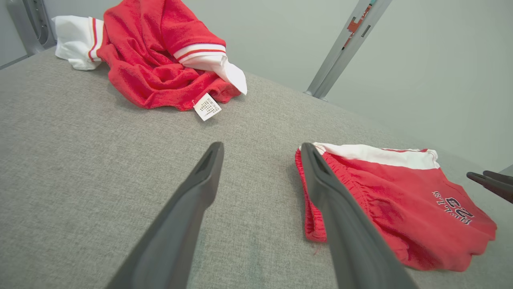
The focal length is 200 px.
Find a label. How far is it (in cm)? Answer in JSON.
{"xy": [207, 107], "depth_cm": 23.3}
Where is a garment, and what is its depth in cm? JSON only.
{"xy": [157, 46], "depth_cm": 25.4}
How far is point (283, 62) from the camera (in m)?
0.663
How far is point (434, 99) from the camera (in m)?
0.677
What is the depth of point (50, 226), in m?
0.133
